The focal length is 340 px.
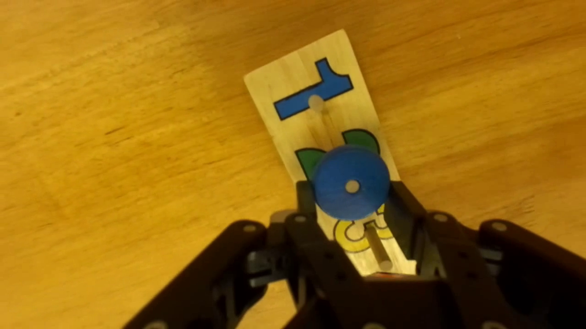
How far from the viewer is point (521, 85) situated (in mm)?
178

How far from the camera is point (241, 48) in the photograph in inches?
6.59

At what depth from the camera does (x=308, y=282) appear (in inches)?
3.83

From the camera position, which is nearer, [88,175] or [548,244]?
[548,244]

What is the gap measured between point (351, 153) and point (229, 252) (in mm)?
82

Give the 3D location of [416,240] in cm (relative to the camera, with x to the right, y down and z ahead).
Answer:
(4.9, 3.0, 13.4)

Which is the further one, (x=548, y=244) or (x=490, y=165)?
(x=490, y=165)

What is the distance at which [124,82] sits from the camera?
0.561ft

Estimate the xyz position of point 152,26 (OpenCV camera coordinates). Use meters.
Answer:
(-0.068, -0.068, 0.163)

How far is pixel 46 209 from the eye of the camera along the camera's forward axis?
19.3 centimetres

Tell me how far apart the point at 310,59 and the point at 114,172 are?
0.12m

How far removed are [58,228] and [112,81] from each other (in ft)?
0.31

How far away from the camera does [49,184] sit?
188mm

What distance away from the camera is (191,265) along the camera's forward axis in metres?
0.10

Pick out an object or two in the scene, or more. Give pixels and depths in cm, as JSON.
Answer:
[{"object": "blue disk", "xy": [339, 179], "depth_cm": 16.2}, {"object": "green numeral", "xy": [362, 138], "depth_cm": 18.0}]

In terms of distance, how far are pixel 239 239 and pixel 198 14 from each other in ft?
0.37

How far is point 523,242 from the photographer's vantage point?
0.363 ft

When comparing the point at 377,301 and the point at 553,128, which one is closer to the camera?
the point at 377,301
